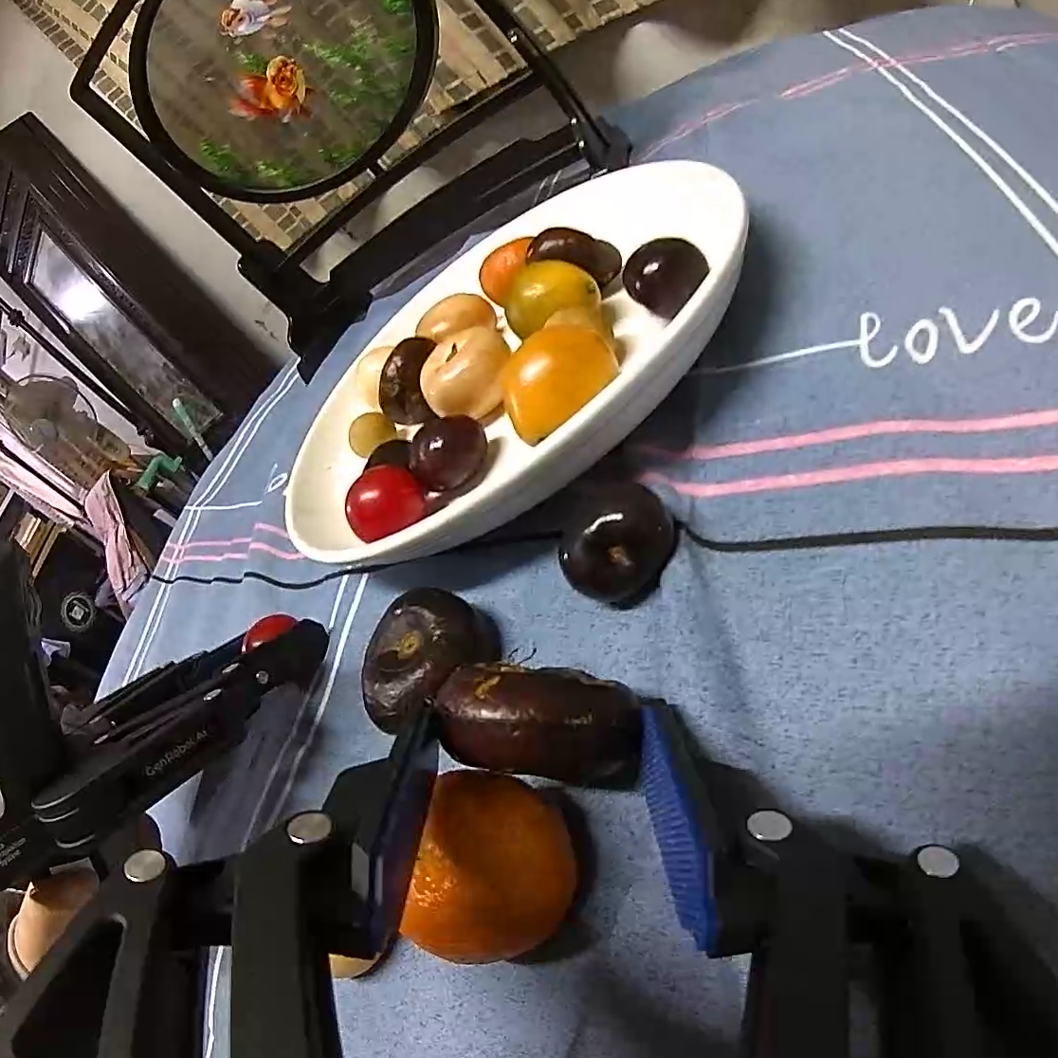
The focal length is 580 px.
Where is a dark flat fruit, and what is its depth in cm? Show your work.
Position in the image: (541, 723)
Endpoints: (533, 776), (543, 667)
Span in the image = sqrt((543 - 533)^2 + (776 - 667)^2) = 109 px
Actual span ≈ 2.4 cm
Distance = focal length * actual span / span in the image = 580 * 2.4 / 109 = 12.8 cm
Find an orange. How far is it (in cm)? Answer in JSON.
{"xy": [489, 866], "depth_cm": 10.6}
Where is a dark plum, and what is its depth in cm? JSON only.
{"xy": [614, 543], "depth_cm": 14.8}
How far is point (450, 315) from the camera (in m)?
0.28
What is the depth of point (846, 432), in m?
0.14
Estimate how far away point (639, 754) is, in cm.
12.3
